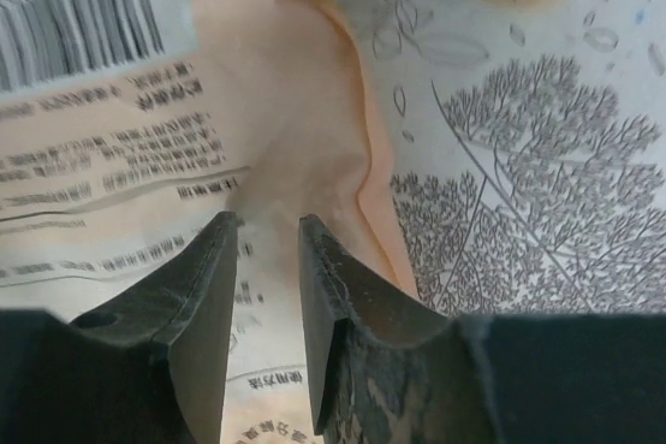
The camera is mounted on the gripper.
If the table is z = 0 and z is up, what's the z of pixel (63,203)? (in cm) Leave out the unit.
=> 2.3
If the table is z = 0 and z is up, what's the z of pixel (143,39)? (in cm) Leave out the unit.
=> 2.4
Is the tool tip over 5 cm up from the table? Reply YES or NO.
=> NO
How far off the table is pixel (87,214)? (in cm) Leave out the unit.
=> 2.2
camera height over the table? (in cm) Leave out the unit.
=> 16.4
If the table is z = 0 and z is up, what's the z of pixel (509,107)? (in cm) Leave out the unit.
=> 0.0
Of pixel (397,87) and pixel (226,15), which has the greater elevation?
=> pixel (226,15)
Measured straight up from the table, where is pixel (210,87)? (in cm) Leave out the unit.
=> 1.9
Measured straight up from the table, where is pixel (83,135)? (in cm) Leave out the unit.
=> 2.3
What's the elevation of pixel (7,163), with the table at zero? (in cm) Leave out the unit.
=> 2.4
